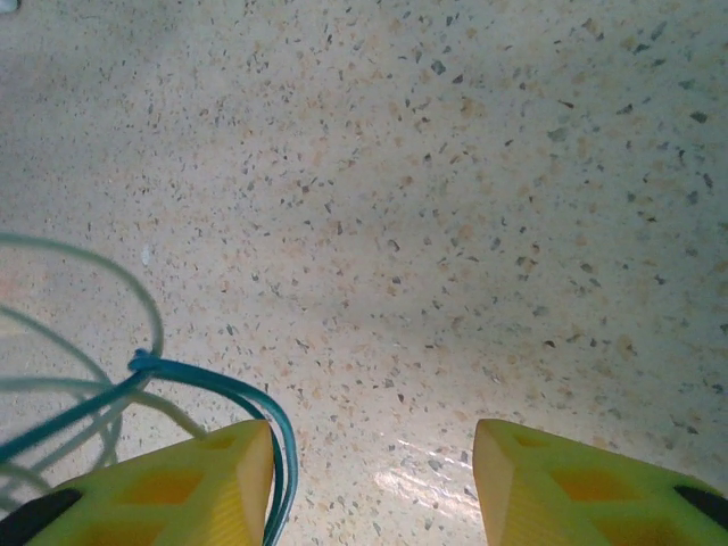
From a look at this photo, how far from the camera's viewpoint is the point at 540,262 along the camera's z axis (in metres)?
0.11

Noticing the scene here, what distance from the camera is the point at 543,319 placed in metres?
0.11

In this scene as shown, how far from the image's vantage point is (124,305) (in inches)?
9.07

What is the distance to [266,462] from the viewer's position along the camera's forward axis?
0.09 meters

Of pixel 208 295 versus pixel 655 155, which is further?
pixel 208 295

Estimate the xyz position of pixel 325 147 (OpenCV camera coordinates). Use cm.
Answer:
(-1.3, -4.4, 15.0)

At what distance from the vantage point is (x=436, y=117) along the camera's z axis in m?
0.13

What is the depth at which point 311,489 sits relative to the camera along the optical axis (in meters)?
0.16

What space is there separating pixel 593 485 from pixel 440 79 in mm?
105

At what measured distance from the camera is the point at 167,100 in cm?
20.4

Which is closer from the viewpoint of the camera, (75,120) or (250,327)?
(250,327)

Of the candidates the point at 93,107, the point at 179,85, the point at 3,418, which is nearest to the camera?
the point at 179,85

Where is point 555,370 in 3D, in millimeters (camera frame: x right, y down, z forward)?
(46, 23, 108)

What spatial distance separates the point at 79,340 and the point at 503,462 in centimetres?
27.1

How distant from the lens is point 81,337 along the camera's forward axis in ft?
0.86

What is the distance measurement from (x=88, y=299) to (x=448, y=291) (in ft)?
0.74

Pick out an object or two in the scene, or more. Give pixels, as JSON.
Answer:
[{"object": "small knot", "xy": [142, 362]}]

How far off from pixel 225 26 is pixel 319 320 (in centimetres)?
12.6
